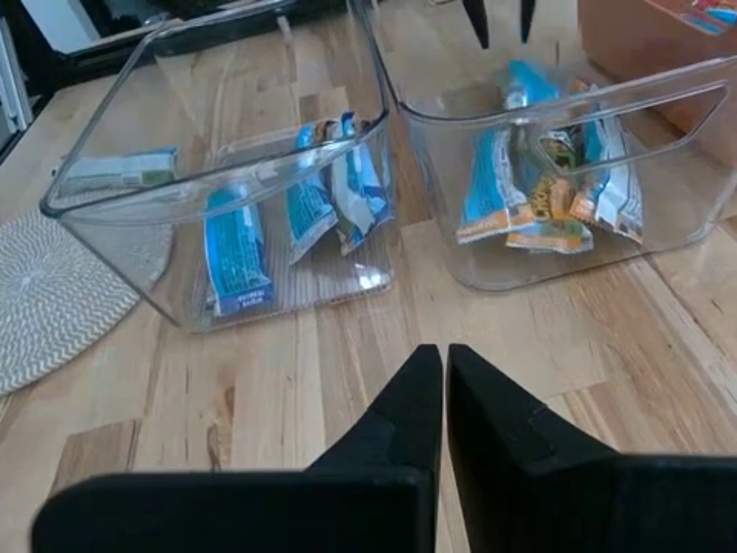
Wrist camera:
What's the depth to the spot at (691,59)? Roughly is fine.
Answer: Approx. 27 cm.
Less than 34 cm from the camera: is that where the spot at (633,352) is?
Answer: Yes.
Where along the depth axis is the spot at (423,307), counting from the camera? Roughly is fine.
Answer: Approx. 26 cm.
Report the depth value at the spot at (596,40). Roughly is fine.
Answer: Approx. 39 cm.
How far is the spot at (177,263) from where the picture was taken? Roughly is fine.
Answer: Approx. 26 cm.
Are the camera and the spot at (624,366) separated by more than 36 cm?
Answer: No.
